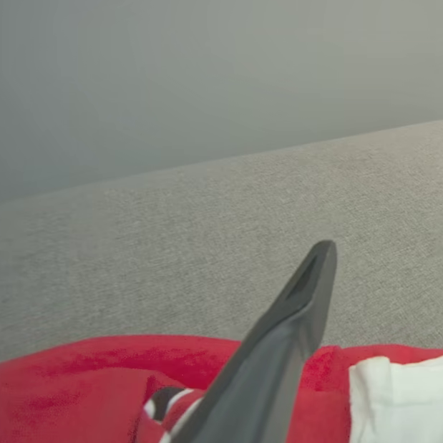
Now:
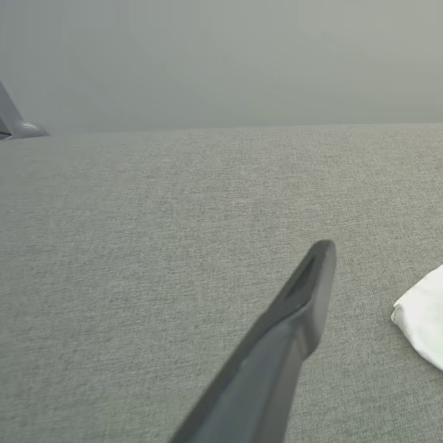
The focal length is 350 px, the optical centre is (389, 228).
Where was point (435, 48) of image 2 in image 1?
[224, 65]
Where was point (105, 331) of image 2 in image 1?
out of view
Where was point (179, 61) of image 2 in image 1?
out of view
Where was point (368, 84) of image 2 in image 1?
[151, 115]
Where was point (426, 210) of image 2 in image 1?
[170, 310]
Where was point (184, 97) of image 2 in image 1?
out of view
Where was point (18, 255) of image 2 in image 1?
out of view
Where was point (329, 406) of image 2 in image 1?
out of view
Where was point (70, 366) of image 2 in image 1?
out of view
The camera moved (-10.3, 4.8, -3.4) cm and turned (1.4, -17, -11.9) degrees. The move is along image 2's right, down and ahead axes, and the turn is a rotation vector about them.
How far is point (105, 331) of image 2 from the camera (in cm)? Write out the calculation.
In image 1: out of view, so can't triangulate
Depth: about 17.6 cm
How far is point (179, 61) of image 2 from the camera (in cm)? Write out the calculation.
In image 1: out of view, so can't triangulate
Depth: about 48.7 cm
